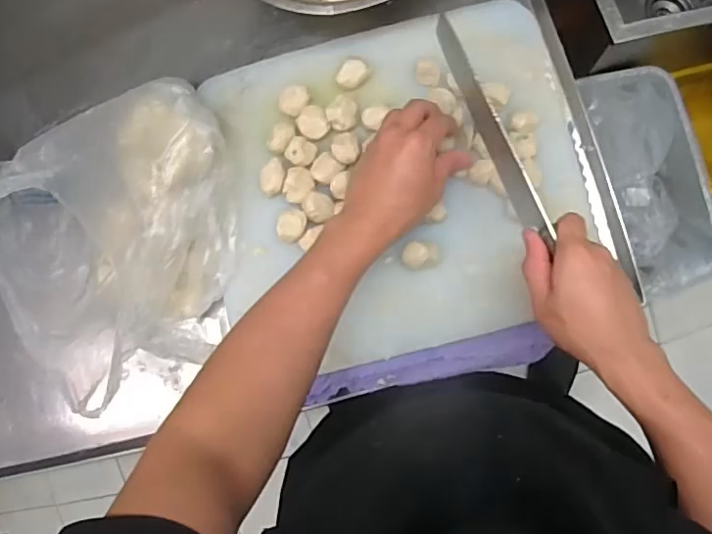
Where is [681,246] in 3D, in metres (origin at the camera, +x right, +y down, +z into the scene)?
(0.581, -0.036, 0.969)

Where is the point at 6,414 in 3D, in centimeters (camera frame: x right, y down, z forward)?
(-48.3, 19.5, 70.0)

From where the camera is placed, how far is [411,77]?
23.85 inches

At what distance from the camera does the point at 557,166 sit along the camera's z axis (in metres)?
0.585

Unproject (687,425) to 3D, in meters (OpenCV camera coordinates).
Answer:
(0.238, 0.119, 0.382)

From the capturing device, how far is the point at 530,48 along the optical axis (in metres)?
0.592

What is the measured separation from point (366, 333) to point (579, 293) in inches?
9.51

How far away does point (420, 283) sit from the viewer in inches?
23.46

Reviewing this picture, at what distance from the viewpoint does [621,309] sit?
0.420 m

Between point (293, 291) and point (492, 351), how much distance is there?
22.8 cm

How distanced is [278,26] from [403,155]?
0.285 metres

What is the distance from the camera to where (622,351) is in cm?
41.1

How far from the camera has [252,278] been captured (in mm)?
634

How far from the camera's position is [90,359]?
600 millimetres

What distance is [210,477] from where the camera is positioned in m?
0.359
